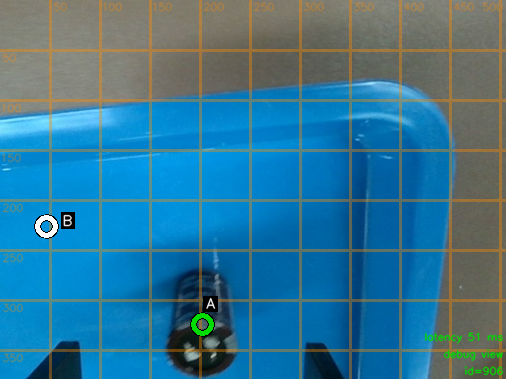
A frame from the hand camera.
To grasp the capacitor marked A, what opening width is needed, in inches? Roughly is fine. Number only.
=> 1
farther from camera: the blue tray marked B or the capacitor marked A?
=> blue tray
